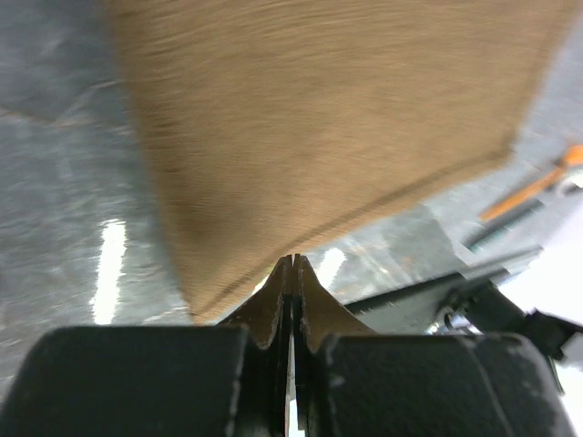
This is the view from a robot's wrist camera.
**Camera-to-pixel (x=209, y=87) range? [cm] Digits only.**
10.8

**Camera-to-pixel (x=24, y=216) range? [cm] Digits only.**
10.2

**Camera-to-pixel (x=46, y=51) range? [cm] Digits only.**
8.2

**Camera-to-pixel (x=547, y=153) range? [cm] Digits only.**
34.0

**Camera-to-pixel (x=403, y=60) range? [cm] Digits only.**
14.4

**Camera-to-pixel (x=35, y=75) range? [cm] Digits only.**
8.3

